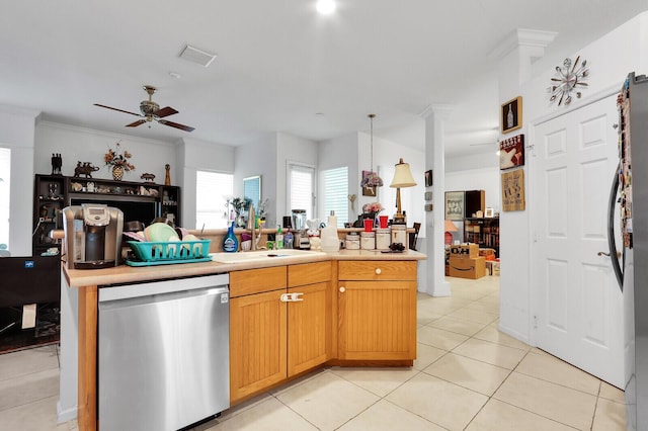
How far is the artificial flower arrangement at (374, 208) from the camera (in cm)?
361.7
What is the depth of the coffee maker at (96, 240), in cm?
149.5
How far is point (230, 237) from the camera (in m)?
2.414
